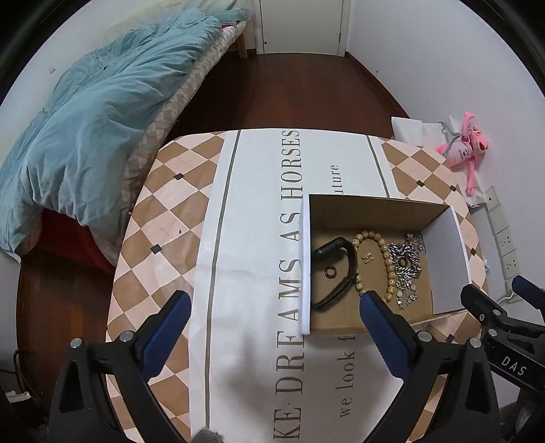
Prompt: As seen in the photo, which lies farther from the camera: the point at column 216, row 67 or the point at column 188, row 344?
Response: the point at column 216, row 67

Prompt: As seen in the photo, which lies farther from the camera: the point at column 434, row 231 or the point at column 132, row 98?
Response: the point at column 132, row 98

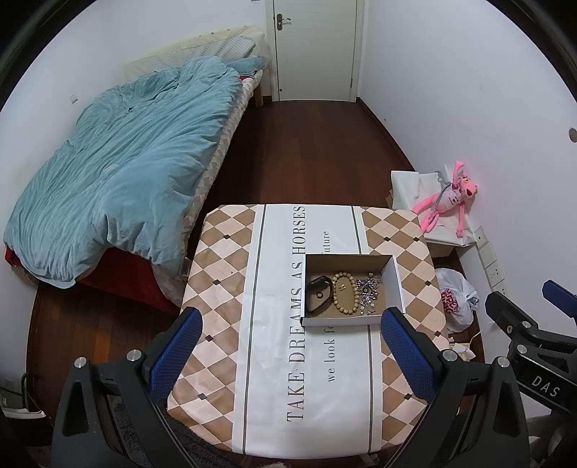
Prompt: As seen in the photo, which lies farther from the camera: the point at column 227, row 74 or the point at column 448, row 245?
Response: the point at column 227, row 74

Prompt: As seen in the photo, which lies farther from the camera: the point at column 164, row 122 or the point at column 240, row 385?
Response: the point at column 164, row 122

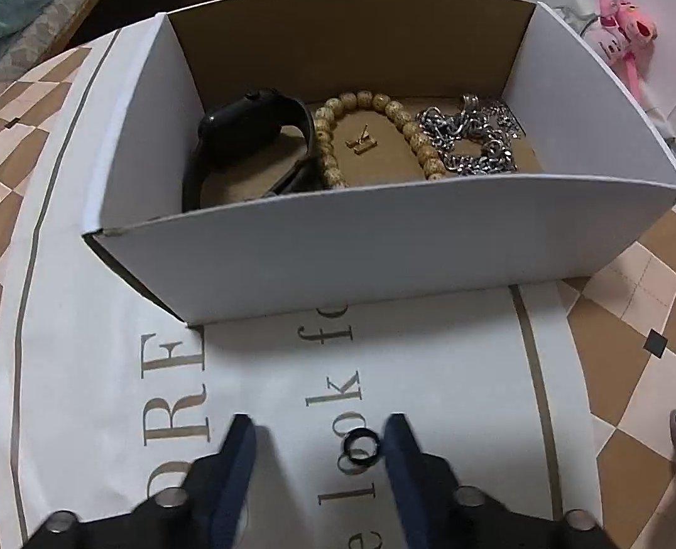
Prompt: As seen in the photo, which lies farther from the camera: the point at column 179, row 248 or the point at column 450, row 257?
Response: the point at column 450, row 257

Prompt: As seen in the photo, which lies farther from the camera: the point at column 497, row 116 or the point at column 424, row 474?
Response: the point at column 497, row 116

